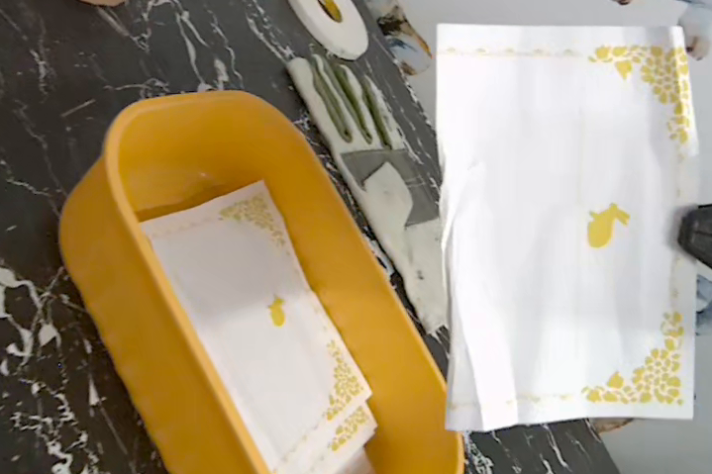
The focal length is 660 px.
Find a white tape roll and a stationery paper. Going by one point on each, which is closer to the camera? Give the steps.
White tape roll: at (322, 3), depth ≈ 72.1 cm
Stationery paper: at (565, 110), depth ≈ 23.9 cm
Compare the depths: 23.9 < 72.1
Answer: stationery paper
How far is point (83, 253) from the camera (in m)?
0.296
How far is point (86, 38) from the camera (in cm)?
40.8
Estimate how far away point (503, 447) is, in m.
0.540
